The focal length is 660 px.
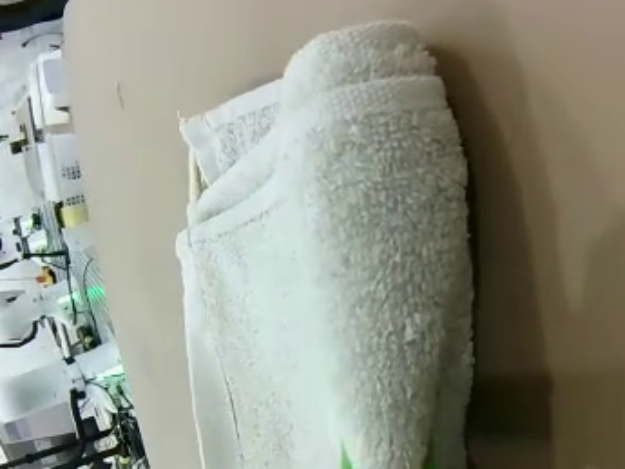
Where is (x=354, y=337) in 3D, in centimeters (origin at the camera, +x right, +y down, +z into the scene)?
(0.8, 2.0, 12.8)

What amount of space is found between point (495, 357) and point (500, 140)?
5.3 cm

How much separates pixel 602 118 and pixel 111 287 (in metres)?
0.609

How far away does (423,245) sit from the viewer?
0.422 ft

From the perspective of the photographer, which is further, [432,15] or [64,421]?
[64,421]

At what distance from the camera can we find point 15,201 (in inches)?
151.81

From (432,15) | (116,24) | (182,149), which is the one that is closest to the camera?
(432,15)

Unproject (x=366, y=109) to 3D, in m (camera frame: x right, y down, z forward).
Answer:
(0.011, -0.025, 0.131)

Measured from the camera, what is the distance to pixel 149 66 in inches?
14.41

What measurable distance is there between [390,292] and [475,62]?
56 millimetres

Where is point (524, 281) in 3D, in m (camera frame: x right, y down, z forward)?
(0.047, 0.010, 0.140)

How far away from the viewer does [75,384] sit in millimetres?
1669

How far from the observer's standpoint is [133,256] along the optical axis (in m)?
0.519

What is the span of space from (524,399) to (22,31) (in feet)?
17.270

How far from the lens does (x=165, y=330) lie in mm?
475

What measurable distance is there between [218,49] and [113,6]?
0.645 ft

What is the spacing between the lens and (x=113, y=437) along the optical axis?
6.576ft

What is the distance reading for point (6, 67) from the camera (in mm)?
4582

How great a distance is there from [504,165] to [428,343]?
0.043 m

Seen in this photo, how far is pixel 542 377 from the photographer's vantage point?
0.141 meters

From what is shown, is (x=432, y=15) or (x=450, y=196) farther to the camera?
(x=432, y=15)

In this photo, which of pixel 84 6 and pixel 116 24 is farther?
pixel 84 6

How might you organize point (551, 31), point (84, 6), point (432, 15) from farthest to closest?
point (84, 6) > point (432, 15) > point (551, 31)
